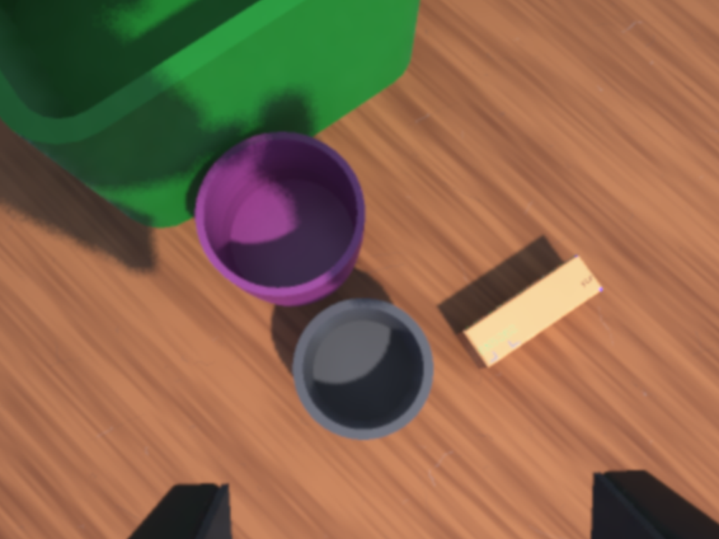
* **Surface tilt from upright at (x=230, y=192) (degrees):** 3°
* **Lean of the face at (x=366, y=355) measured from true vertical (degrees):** 90°
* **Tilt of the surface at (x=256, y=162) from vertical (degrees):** 2°
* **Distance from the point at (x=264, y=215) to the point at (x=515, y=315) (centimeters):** 11 cm
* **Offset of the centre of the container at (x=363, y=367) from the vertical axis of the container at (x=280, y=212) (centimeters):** 6 cm
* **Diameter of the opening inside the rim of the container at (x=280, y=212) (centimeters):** 5 cm
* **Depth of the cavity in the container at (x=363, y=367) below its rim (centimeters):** 3 cm
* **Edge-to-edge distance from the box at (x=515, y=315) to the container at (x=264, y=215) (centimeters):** 5 cm
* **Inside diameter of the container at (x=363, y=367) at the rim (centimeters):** 4 cm
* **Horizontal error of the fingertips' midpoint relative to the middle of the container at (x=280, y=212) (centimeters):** 10 cm
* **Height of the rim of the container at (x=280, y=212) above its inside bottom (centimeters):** 4 cm
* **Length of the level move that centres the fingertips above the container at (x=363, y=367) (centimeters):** 4 cm
